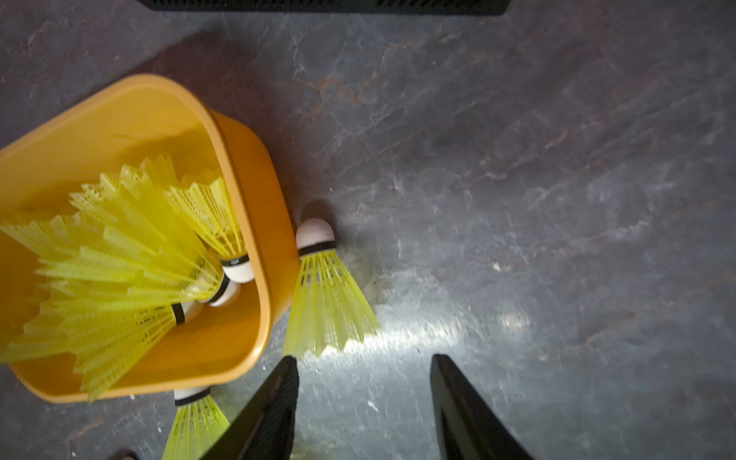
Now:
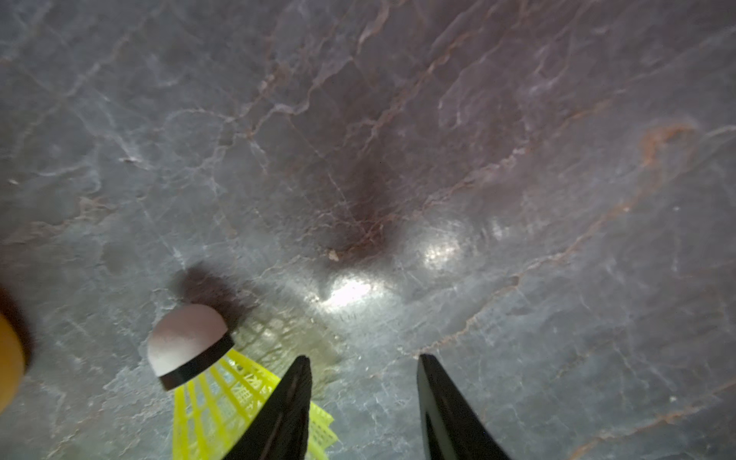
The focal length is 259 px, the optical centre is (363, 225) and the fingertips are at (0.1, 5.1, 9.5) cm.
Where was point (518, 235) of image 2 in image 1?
[637, 280]
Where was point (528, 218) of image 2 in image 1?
[647, 269]
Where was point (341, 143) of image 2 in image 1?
[520, 199]
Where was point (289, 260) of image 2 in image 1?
[466, 263]
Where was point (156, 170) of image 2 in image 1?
[406, 196]
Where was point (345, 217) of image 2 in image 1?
[511, 243]
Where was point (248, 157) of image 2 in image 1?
[461, 198]
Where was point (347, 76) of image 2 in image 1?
[533, 164]
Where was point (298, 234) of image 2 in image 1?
[478, 247]
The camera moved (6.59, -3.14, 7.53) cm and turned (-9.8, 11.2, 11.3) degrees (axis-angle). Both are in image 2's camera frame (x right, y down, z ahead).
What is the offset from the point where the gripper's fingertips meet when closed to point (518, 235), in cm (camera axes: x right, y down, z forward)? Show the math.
In image 1: (637, 280)
Lens distortion: small, but non-square pixels can throw off triangulation
Depth by eye ≈ 10.7 cm
Right of the camera = (x - centre x) · depth / focal length = (518 - 363) · 10.7 / 259 = 6.4 cm
Down from the camera = (y - centre y) · depth / focal length = (235 - 225) · 10.7 / 259 = 0.4 cm
Offset = (right, down, depth) - fingertips = (6.4, 0.4, 10.7) - (0.1, 5.1, 9.5) = (6.3, -4.7, 1.2) cm
Would closing now pinch that exact spot? no
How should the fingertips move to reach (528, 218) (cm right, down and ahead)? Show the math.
In image 1: (647, 269)
Lens distortion: small, but non-square pixels can throw off triangulation
Depth by eye ≈ 10.5 cm
Right of the camera = (x - centre x) · depth / focal length = (528 - 363) · 10.5 / 259 = 6.7 cm
Down from the camera = (y - centre y) · depth / focal length = (218 - 225) · 10.5 / 259 = -0.3 cm
Offset = (right, down, depth) - fingertips = (6.7, -0.3, 10.5) - (0.1, 5.1, 9.5) = (6.6, -5.4, 1.0) cm
Would closing now pinch that exact spot? no
